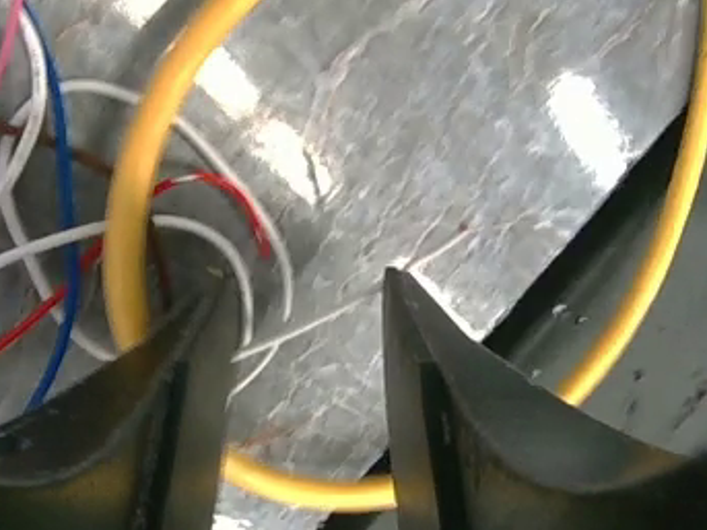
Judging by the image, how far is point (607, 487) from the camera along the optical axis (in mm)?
43

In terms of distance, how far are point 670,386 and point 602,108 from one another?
85mm

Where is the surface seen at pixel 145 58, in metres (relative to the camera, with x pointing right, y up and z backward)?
(-0.035, 0.035, -0.132)

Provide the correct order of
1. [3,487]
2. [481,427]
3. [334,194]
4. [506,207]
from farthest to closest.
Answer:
[506,207] > [334,194] > [481,427] > [3,487]

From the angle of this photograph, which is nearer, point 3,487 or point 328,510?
point 3,487

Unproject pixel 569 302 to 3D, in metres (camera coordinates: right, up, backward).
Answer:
(0.052, -0.009, -0.200)

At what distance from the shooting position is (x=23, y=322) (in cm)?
13.6

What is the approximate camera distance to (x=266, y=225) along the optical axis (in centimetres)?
15.3

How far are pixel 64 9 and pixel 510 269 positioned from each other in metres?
0.112

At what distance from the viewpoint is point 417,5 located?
0.154 meters

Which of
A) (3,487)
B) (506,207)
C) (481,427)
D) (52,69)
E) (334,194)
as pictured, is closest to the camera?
(3,487)

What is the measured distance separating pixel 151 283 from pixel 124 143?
2.9 centimetres

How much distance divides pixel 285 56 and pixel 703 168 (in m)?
0.120

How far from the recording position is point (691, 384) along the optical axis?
0.755 feet

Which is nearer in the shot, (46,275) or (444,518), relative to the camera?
(444,518)

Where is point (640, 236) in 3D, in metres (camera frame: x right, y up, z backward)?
(0.071, 0.008, -0.204)

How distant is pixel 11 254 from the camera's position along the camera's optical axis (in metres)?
0.129

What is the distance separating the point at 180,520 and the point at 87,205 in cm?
6.3

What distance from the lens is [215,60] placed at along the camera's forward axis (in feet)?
0.452

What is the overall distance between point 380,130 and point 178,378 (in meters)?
0.079

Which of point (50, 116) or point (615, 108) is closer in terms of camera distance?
point (50, 116)

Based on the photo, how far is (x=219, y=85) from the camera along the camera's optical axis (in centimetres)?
14.0

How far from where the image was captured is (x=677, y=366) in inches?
8.86
